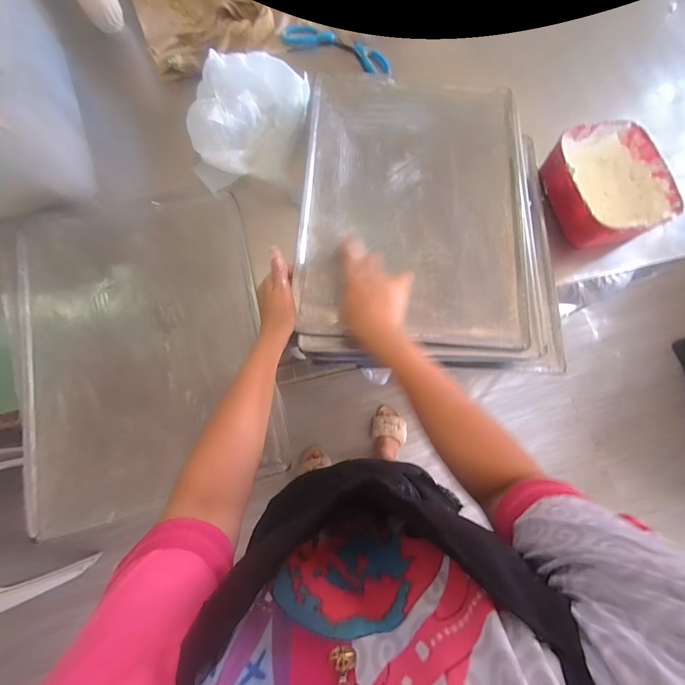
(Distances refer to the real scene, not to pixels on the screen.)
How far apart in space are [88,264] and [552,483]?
0.654 m

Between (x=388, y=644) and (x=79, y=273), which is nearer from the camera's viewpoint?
(x=388, y=644)

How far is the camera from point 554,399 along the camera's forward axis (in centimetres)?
137.3

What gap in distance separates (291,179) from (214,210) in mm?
138

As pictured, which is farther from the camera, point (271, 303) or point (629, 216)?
point (629, 216)

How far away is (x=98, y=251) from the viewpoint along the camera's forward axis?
0.522 m

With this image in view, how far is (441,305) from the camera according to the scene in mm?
466

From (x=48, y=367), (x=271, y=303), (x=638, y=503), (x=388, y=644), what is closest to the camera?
(x=388, y=644)

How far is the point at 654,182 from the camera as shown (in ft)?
1.814

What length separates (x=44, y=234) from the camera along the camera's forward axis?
0.518 meters

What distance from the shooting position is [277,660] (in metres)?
0.170

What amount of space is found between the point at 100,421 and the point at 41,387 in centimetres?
9.3

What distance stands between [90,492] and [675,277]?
222.3 centimetres

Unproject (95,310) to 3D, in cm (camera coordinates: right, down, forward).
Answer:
(-36.9, -4.8, 50.1)

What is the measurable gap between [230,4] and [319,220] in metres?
0.508

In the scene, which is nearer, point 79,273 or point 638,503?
point 79,273

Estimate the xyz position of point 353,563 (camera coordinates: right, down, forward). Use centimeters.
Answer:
(0.7, 14.9, 22.5)

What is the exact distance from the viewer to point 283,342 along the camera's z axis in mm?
421

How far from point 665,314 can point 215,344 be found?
1952mm

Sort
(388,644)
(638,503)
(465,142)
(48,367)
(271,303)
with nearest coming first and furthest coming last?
1. (388,644)
2. (271,303)
3. (48,367)
4. (465,142)
5. (638,503)

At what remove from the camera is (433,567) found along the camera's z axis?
194 mm

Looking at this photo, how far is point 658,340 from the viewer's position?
5.005 feet

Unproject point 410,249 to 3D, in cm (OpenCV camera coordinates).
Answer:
(10.0, -13.6, 49.0)
